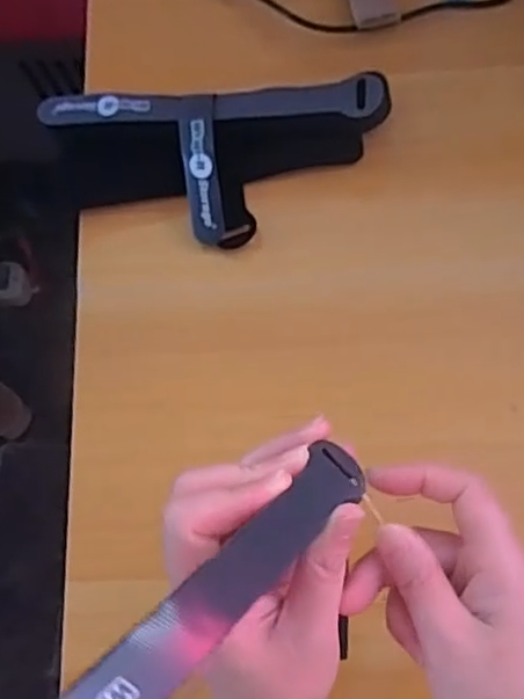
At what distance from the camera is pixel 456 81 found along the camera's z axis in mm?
486

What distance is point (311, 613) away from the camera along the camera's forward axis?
0.250 metres

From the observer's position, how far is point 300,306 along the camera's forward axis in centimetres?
44.2

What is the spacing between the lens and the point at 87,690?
6.86 inches

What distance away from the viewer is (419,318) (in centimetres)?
42.4

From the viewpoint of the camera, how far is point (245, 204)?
1.554ft

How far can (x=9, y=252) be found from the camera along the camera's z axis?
107.5 cm

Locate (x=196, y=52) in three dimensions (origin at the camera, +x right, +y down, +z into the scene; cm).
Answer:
(-3.6, -18.5, 53.7)

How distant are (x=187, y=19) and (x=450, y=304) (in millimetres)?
272

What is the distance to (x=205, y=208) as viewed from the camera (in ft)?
1.513

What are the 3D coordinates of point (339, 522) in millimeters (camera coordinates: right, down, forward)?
(29, 64, 250)

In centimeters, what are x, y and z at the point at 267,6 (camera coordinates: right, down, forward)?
(1.0, -21.5, 53.6)

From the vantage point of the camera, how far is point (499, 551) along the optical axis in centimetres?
25.2
